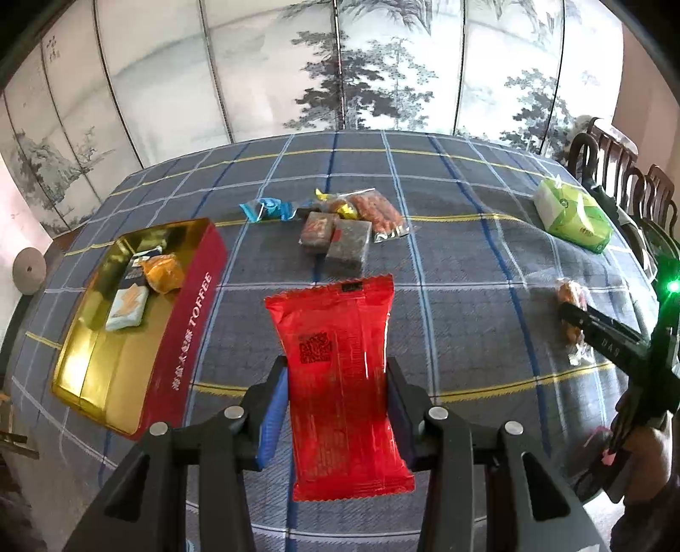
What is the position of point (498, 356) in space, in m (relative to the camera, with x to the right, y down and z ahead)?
(0.147, 0.057, 0.197)

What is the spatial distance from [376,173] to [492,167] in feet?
0.85

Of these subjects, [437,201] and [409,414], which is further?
[437,201]

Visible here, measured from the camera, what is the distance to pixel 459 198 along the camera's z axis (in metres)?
0.33

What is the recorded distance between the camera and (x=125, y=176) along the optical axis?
0.93 m

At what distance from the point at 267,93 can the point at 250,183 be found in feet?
2.36

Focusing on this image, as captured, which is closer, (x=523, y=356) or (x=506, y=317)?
(x=523, y=356)

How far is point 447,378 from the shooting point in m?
0.19

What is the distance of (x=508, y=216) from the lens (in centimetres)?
29.0

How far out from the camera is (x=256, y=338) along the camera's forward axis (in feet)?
0.74

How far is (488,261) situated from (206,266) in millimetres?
308

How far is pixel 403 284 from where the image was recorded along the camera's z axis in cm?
25.2

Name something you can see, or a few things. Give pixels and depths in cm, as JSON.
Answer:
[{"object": "red snack packet", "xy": [336, 360], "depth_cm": 10.3}, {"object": "blue plaid cloth", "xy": [466, 271], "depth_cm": 25.5}]

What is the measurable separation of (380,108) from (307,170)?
2.316 feet

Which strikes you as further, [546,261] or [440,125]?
[440,125]

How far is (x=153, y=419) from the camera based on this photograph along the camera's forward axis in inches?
5.66

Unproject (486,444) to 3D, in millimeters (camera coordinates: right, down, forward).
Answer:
(47, 47, 61)

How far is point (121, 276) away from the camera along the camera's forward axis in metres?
0.28
